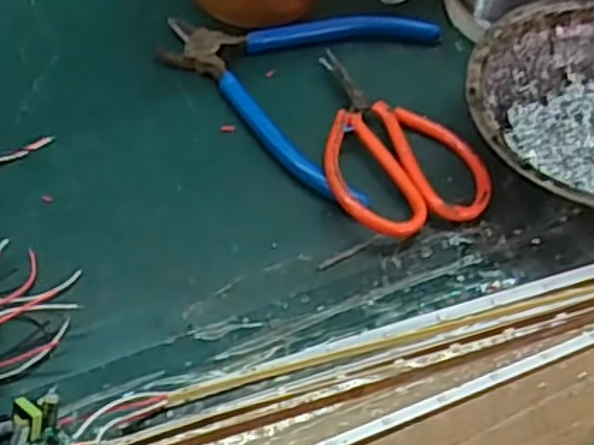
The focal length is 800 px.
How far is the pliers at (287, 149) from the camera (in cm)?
41.2
